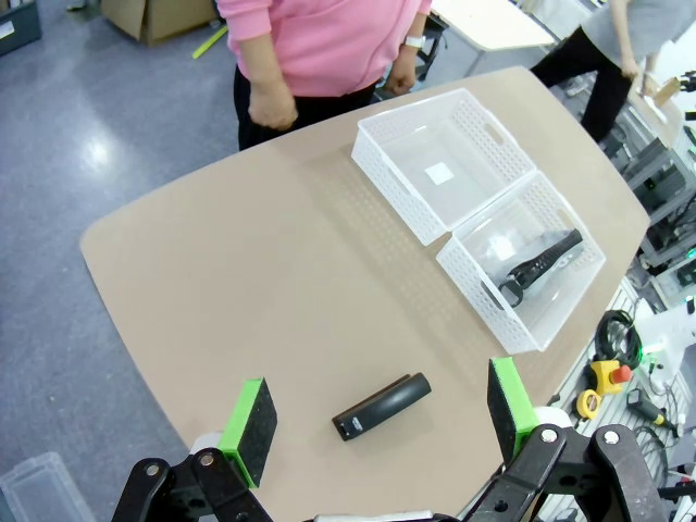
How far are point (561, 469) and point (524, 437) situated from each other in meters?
0.014

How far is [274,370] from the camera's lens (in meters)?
0.457

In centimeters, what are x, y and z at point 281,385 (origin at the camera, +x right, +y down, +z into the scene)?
(-8.1, 14.1, 45.2)

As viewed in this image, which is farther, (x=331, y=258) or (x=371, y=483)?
(x=331, y=258)

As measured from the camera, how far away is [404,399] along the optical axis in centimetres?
44.2

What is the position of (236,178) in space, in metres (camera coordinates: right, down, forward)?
(-0.163, -0.128, 0.547)

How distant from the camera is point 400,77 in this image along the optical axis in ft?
2.905

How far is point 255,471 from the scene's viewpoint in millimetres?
109

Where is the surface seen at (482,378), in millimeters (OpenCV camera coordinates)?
(194, 163, 537)

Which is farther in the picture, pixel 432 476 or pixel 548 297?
pixel 548 297

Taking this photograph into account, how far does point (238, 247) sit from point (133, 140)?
4.668ft

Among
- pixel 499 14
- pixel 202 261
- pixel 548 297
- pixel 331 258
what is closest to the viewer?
pixel 202 261

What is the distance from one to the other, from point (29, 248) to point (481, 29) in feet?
5.957

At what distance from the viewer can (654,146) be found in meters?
2.018

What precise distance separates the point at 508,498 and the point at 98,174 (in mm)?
1796

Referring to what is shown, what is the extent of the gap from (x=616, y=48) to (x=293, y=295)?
1811 millimetres

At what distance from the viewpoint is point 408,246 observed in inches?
23.27

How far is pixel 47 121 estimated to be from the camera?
142.6 centimetres

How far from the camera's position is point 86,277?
1243 millimetres

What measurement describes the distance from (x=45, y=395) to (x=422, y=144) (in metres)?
1.406

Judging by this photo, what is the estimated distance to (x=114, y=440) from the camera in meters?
1.059

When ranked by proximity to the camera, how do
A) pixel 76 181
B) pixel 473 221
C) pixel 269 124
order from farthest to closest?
pixel 76 181 → pixel 269 124 → pixel 473 221

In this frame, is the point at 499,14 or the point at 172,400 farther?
the point at 499,14
